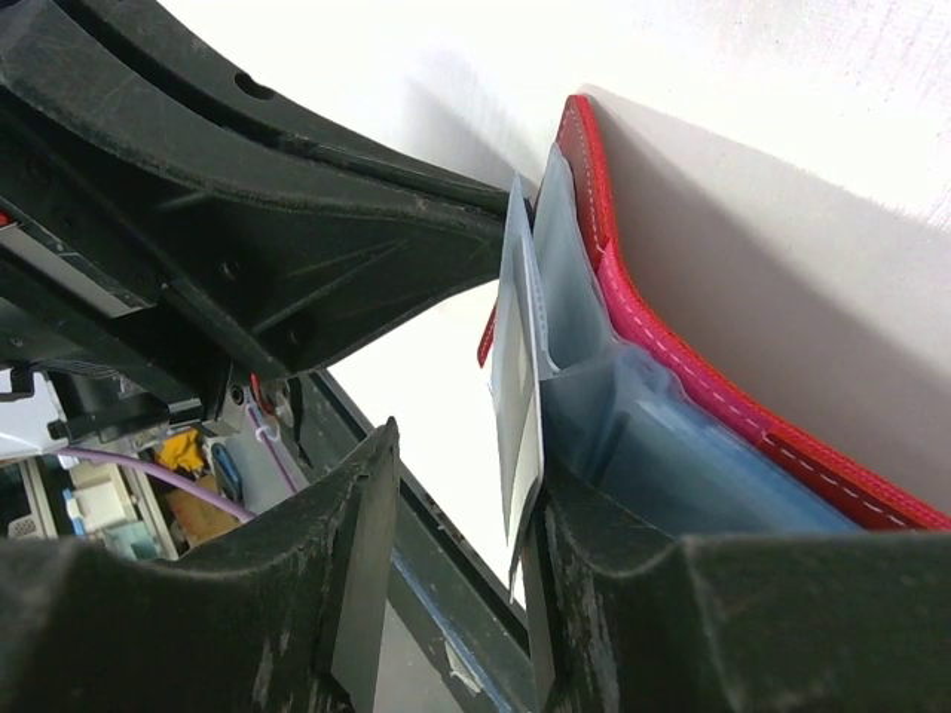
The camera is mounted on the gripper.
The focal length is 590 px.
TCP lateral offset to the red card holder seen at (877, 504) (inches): right: 2.4
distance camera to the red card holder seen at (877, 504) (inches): 3.1
